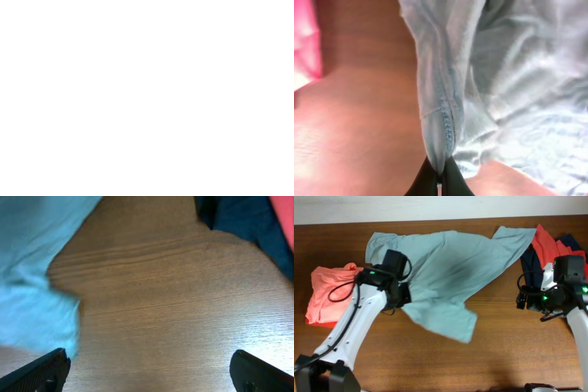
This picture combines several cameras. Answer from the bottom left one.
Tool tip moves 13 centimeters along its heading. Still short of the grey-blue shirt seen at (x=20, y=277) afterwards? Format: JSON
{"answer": true}
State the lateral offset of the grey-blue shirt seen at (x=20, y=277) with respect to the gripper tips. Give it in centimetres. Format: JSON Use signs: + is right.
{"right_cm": -22.0}
